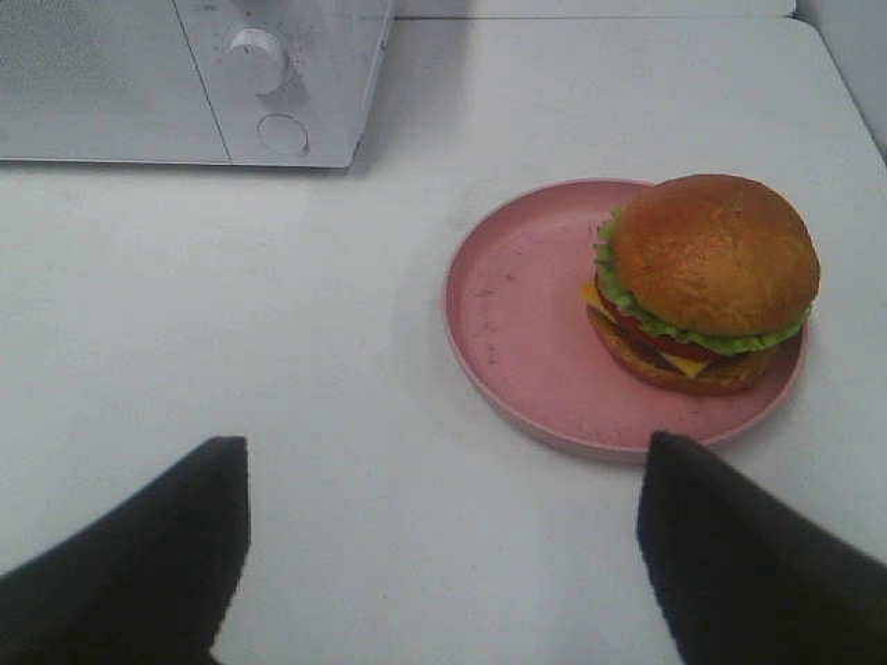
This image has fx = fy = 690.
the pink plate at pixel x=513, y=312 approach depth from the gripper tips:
31.0 cm
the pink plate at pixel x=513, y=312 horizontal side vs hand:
right
